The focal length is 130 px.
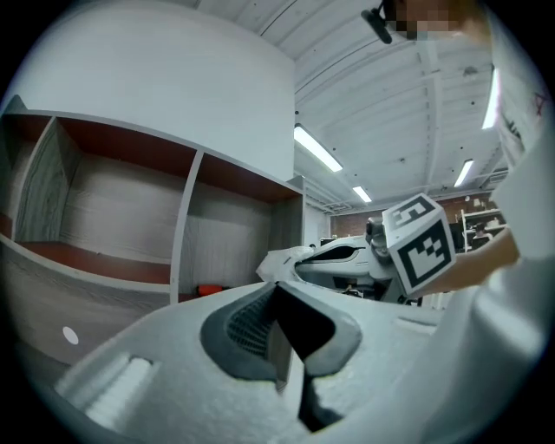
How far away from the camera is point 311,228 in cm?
465.2

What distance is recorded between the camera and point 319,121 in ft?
5.315

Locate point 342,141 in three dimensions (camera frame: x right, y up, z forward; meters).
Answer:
(1.117, 1.361, 1.932)

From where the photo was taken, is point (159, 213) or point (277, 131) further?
point (277, 131)

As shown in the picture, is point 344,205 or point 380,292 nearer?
point 380,292

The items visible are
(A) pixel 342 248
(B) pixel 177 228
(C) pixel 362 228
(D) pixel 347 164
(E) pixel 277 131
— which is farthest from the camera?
(C) pixel 362 228

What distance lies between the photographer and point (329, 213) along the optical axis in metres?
5.209

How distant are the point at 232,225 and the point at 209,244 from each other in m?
0.076

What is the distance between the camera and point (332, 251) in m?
0.189

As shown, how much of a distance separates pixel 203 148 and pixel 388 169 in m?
3.622

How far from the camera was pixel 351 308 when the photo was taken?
63 mm

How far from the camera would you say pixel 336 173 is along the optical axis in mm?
2759

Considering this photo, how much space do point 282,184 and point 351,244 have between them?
0.190m

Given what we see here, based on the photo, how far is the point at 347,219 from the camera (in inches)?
188.14

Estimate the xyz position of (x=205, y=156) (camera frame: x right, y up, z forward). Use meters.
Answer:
(-0.120, 0.107, 0.191)

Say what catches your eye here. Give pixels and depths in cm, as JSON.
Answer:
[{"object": "pack", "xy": [279, 261], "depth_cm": 18.9}]

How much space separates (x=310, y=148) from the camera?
5.393 ft

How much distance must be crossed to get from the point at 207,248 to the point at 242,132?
376 millimetres
